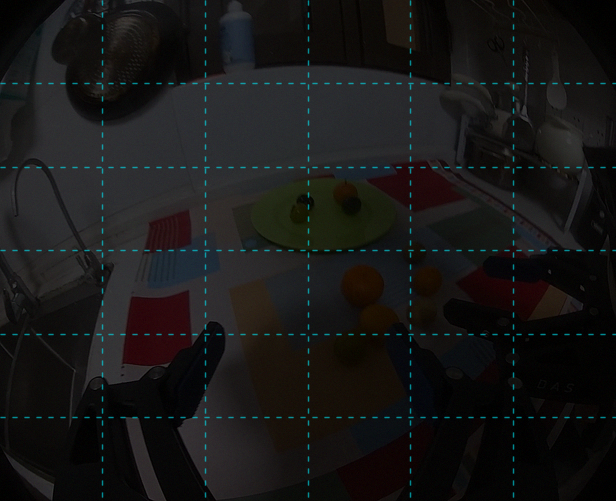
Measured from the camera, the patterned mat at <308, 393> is 166mm away.
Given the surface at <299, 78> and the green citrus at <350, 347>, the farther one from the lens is the surface at <299, 78>.
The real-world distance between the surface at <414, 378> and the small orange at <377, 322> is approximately 111mm.
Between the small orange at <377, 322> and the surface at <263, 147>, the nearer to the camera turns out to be the small orange at <377, 322>.
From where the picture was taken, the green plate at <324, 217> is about 354mm away.
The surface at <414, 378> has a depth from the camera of 75mm.
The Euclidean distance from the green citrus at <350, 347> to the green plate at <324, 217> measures 224mm.
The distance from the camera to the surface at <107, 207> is 333mm.
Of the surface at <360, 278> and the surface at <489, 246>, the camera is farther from the surface at <489, 246>.
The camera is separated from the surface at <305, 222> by 346mm.
